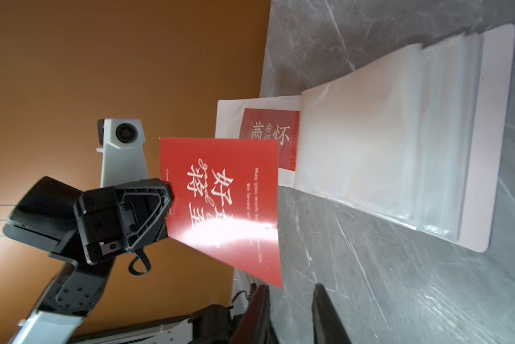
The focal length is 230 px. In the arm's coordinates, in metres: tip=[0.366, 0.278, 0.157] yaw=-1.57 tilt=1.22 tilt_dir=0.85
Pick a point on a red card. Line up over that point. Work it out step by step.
Red card: at (221, 174)
Where the gripper would land: (475, 267)
Gap right in the image: about -0.087 m
Gap up in the image: about 0.061 m
Image right, in the arm's axes = (cos(yaw), sin(yaw)) = (cos(-1.57), sin(-1.57)) = (0.001, -1.000)
Image up, in the arm's axes = (-sin(yaw), cos(yaw)) = (1.000, 0.001)
Move = gap right * image right + gap up * image up = -0.087 * (0.001, -1.000) + 0.061 * (1.000, 0.001) = (0.061, 0.087) m
Target = tip + move = (0.366, 0.278) + (0.061, 0.087) = (0.427, 0.365) m
Length of the move = sqrt(0.061^2 + 0.087^2) = 0.106 m
Already lined up (within 0.02 m)? 0.106 >= 0.02, so no
